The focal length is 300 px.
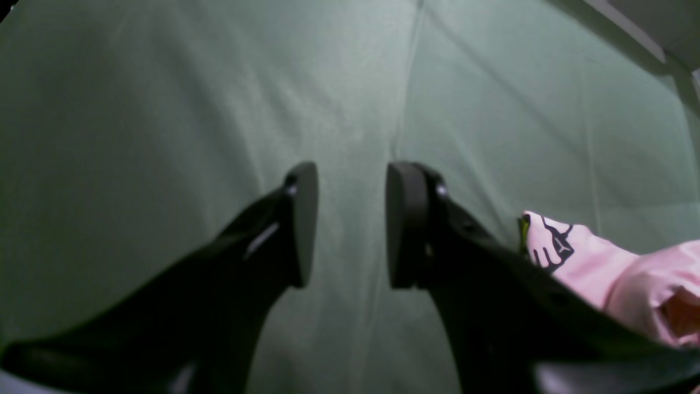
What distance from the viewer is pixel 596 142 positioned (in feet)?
1.18

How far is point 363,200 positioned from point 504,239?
0.14 m

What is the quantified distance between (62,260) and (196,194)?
7.9 cm

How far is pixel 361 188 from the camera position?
9.49 inches

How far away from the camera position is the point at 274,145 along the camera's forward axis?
0.760 feet

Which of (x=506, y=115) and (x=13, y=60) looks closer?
(x=13, y=60)

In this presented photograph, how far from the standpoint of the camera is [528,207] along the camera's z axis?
290 mm

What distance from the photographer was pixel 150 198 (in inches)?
7.60

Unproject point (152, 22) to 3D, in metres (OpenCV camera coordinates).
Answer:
(-0.166, -0.146, 0.241)

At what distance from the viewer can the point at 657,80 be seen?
46.4 cm

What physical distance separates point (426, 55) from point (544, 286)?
1.036 ft

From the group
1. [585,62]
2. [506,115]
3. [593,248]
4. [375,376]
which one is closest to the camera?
[375,376]

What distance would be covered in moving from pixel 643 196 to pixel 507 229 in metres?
0.23

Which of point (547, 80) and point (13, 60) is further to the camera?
point (547, 80)

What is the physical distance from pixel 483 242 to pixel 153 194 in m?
0.20

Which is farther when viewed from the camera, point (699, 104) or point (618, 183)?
point (699, 104)

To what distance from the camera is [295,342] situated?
18.8cm

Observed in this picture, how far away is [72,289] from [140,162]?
0.278 ft

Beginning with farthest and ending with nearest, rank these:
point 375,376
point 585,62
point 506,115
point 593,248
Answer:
point 585,62 > point 506,115 > point 593,248 > point 375,376

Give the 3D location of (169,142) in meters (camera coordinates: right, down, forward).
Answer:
(-0.132, -0.041, 0.209)

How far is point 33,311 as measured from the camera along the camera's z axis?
0.512ft

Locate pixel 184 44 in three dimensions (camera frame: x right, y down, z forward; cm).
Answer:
(-14.1, -12.8, 24.2)

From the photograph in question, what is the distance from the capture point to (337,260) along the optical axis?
21.5 cm
